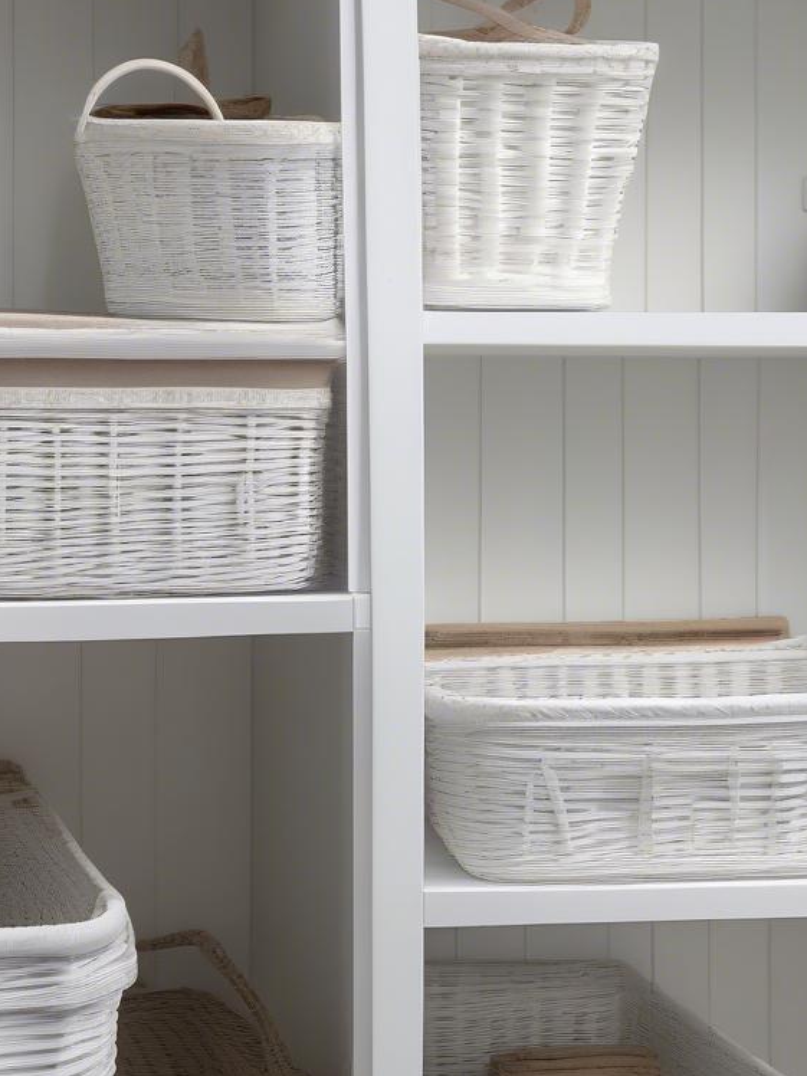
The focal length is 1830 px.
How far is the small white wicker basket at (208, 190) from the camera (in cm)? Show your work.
Edge pixels: (79, 177), (342, 177)
Real span: about 20.9 cm
Apparent span = 342 - 79 = 263 px
Depth = focal length * real span / apparent span = 1830 * 20.9 / 263 = 145.4 cm
